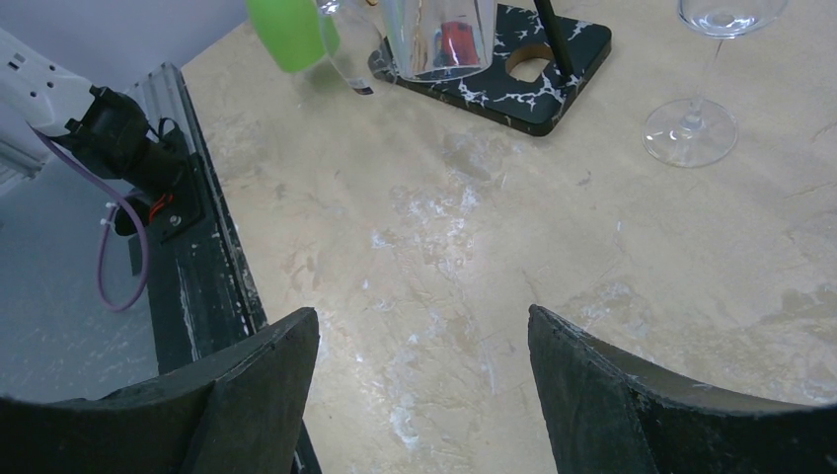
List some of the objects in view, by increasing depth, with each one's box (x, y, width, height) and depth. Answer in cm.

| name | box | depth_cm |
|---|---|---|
| clear wine glass | [643, 0, 145, 168] | 37.5 |
| black marble board | [397, 4, 215, 132] | 42.1 |
| green plastic cup | [245, 0, 80, 72] | 47.6 |

